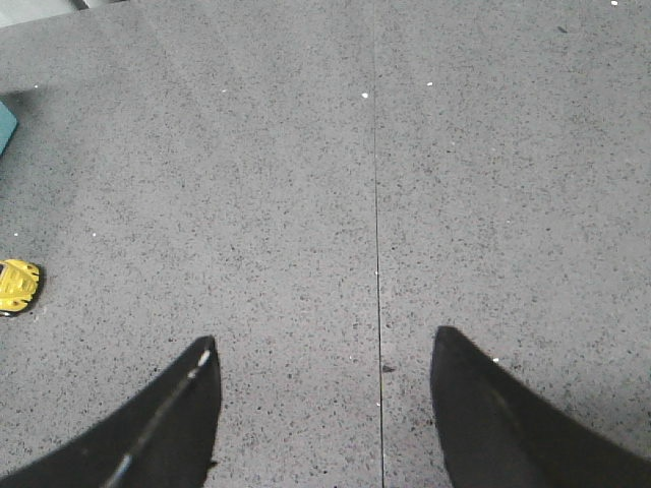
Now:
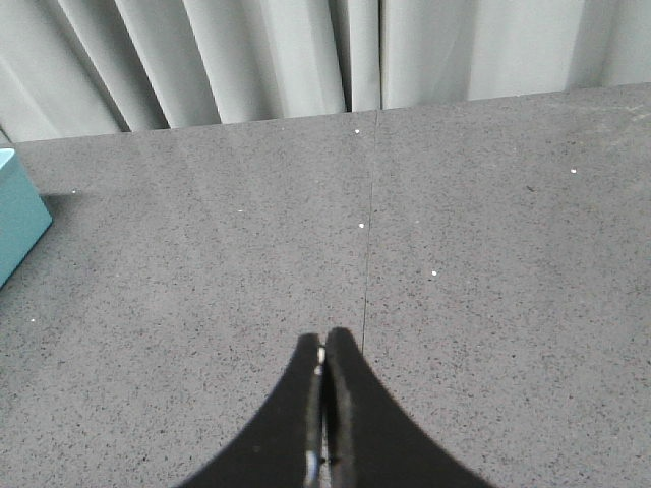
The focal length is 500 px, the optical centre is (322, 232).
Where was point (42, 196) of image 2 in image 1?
[2, 97]
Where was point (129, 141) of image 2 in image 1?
[88, 20]
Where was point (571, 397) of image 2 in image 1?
[615, 269]
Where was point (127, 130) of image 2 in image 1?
[84, 7]
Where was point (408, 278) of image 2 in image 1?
[423, 151]
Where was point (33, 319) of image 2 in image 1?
[16, 233]
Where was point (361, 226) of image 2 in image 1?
[365, 96]
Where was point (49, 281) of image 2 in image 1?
[25, 190]
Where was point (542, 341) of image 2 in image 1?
[581, 209]
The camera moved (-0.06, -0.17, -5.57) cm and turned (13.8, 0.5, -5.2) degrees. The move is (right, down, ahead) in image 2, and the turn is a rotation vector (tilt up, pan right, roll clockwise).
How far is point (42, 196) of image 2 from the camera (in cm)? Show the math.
In image 1: (2, 97)
Lens distortion: small
Corrected for the turn = (2, 97) rotated by (-13.8, -0.5, 5.2) degrees = (17, 193)
Shift in x = 17 − 42 = -25 px
Pixels from centre = 17 − 322 = -305 px
Depth = (focal length × move right − pixels from centre × move ahead) ÷ shift = (500 × (-0.06) − (-305) × (-5.57)) ÷ (-25) = (-30 − 1698.85) ÷ (-25) = -1728.85 ÷ (-25) = 69.2 cm
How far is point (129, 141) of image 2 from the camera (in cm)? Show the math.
In image 1: (88, 20)
Lens distortion: small
Corrected for the turn = (88, 20) rotated by (-13.8, -0.5, 5.2) degrees = (113, 132)
Shift in x = 113 − 129 = -16 px
Pixels from centre = 113 − 322 = -209 px
Depth = (focal length × move right − pixels from centre × move ahead) ÷ shift = (500 × (-0.06) − (-209) × (-5.57)) ÷ (-16) = (-30 − 1164.13) ÷ (-16) = -1194.13 ÷ (-16) = 74.6 cm
